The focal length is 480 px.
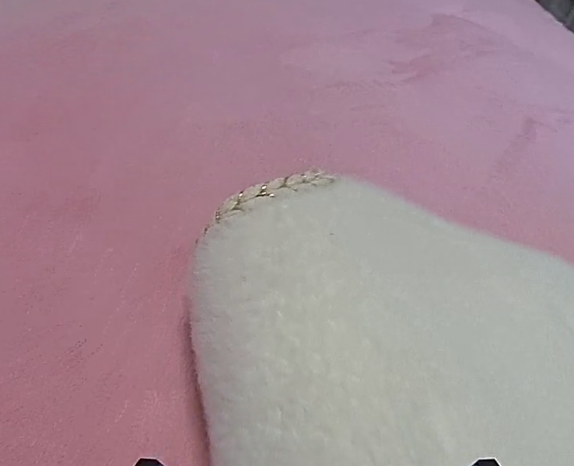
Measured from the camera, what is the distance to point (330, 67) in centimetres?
43.8

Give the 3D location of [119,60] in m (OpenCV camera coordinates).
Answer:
(-0.156, -0.170, 0.416)

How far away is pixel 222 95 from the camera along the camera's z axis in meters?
0.38

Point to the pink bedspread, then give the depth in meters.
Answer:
[3,191], 0.283 meters

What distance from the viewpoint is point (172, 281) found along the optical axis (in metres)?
0.24

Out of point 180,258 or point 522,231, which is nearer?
point 180,258

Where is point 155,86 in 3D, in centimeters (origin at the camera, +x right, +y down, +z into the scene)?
(-10.9, -12.7, 38.3)

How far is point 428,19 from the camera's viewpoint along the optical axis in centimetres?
60.4

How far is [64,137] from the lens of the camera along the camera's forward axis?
1.071 feet

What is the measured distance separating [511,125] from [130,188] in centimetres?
34.2

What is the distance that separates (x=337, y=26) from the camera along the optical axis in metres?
0.52

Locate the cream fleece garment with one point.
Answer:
(439,408)

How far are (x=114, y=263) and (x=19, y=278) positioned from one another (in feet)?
0.18

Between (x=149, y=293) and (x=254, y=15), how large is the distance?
1.312 ft

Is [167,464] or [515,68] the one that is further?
[515,68]

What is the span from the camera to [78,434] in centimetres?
17.5

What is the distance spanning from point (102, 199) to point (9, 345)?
0.365 feet

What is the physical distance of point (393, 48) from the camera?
49.8 centimetres

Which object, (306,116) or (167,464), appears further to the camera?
(306,116)
